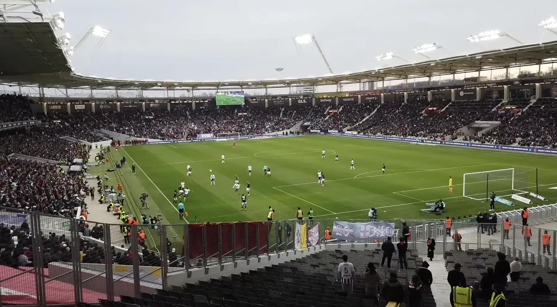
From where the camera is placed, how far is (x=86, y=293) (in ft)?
30.2

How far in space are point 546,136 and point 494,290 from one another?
56.1 m

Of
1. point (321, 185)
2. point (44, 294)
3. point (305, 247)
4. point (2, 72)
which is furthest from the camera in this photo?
point (2, 72)

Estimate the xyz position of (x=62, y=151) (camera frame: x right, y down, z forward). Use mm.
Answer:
(-25193, -290, 49344)

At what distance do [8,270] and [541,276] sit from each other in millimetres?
12553

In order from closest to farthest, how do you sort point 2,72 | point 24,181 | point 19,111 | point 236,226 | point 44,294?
point 44,294
point 236,226
point 24,181
point 2,72
point 19,111

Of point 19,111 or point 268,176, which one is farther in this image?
point 19,111

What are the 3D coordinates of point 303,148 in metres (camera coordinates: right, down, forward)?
(3.76, -0.72, 63.50)

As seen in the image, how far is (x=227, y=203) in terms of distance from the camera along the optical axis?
30.0 m

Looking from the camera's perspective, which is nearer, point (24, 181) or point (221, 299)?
point (221, 299)

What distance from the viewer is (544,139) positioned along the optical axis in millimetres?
53312

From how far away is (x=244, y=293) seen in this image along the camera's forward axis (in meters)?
9.14

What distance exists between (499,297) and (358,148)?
55476 millimetres

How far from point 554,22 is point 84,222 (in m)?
56.8

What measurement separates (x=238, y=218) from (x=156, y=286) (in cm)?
1566

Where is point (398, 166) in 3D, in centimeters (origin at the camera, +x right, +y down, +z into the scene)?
(1253, 133, 4409)

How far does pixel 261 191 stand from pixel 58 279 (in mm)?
25456

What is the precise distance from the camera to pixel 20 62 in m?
38.2

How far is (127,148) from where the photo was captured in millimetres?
70875

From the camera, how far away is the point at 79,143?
66.3m

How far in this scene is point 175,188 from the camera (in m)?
35.9

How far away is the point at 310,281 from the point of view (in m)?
11.2

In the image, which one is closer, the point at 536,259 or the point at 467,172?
the point at 536,259
